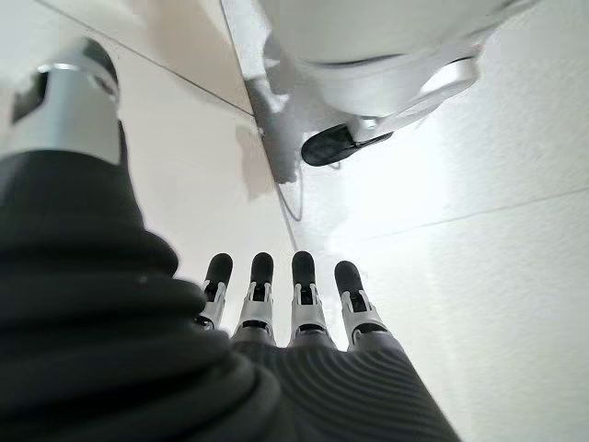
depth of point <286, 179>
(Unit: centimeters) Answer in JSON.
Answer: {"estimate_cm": 60.3}
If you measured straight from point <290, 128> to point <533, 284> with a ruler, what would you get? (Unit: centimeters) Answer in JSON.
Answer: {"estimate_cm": 52.5}
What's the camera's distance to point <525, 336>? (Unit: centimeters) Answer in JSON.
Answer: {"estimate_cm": 54.7}
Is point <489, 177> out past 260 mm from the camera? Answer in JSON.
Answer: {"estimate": true}
